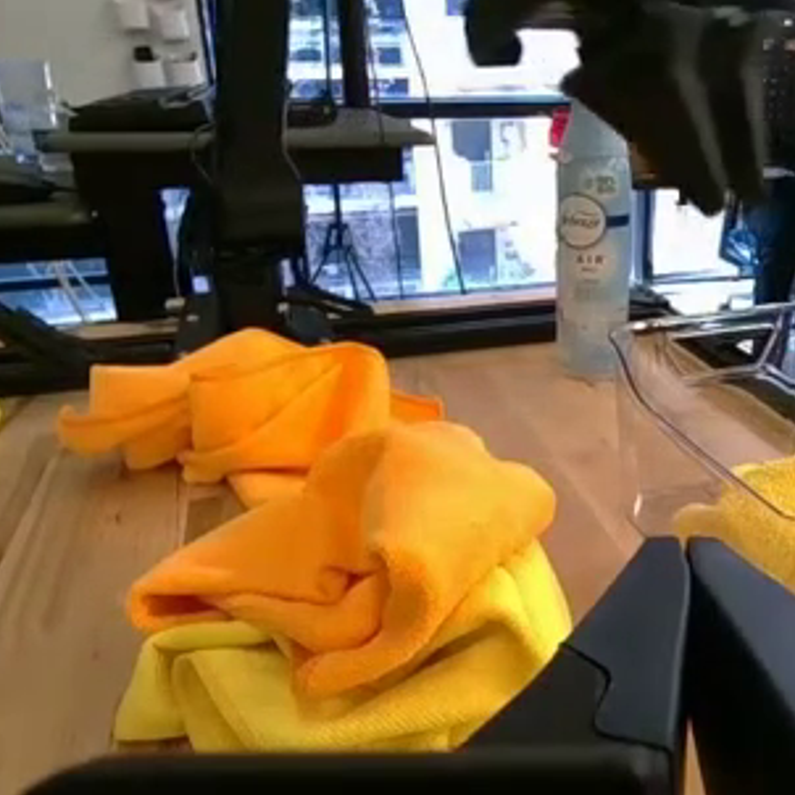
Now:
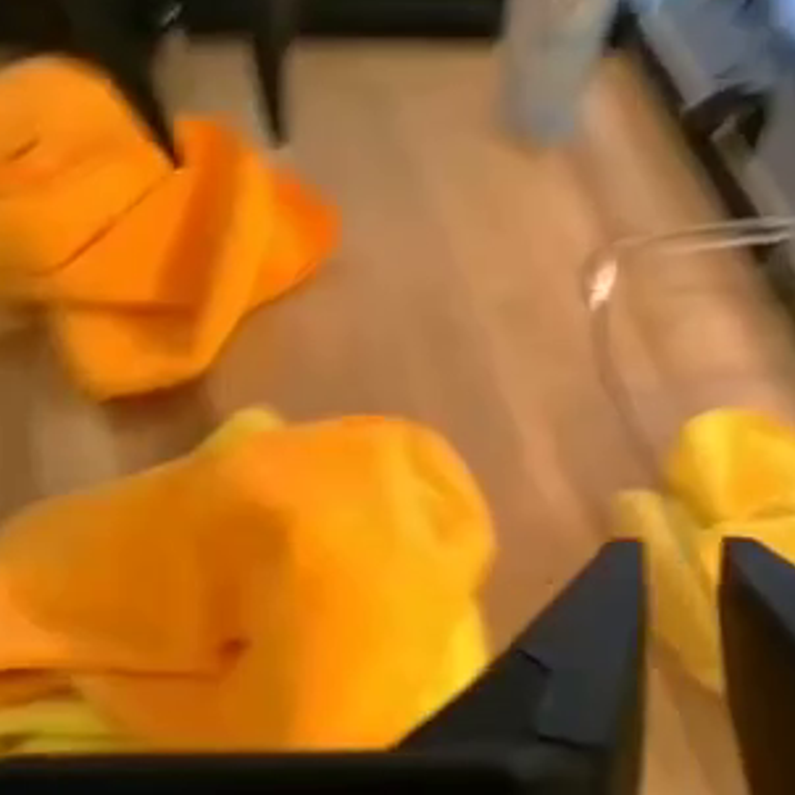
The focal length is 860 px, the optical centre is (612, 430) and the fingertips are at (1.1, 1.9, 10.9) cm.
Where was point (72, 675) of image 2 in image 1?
[227, 602]
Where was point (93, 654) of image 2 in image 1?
[245, 583]
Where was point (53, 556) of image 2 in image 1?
[223, 540]
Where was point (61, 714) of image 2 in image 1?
[217, 630]
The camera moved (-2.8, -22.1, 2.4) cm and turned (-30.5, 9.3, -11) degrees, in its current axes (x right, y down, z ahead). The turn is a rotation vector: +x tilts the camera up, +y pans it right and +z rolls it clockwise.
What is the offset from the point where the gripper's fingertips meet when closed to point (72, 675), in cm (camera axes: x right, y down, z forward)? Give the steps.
In image 1: (227, 602)
Lens distortion: small
With the camera's turn undone = (227, 602) rotated by (30.5, -9.3, 11) degrees = (27, 18)
Parallax in y = 18 - 675 = -657 px
Pixels from centre = 18 - 430 = -412 px
Depth = (focal length * move down - pixels from centre * move ahead) / parallax = (860 * (-22.1) - (-412) * 2.4) / (-657) = (-19006 - (-988.8)) / (-657) = -18017.2 / (-657) = 27.4 cm
Right of the camera: about -17.5 cm
Down from the camera: about 7.9 cm
Offset = (right, down, depth) - fingertips = (-17.5, 7.9, 27.4) - (1.1, 1.9, 10.9) = (-18.6, 6.0, 16.5) cm
If I closed now, would that point be between the fingertips? no
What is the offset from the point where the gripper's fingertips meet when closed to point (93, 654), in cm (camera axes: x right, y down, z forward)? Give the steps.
In image 1: (245, 583)
Lens distortion: small
With the camera's turn undone = (245, 583) rotated by (30.5, -9.3, 11) degrees = (48, -2)
Parallax in y = -2 - 654 = -656 px
Pixels from centre = -2 - 430 = -432 px
Depth = (focal length * move down - pixels from centre * move ahead) / parallax = (860 * (-22.1) - (-432) * 2.4) / (-656) = (-19006 - (-1036.8)) / (-656) = -17969.2 / (-656) = 27.4 cm
Right of the camera: about -16.8 cm
Down from the camera: about 7.2 cm
Offset = (right, down, depth) - fingertips = (-16.8, 7.2, 27.4) - (1.1, 1.9, 10.9) = (-17.9, 5.3, 16.5) cm
If I closed now, would that point be between the fingertips? no
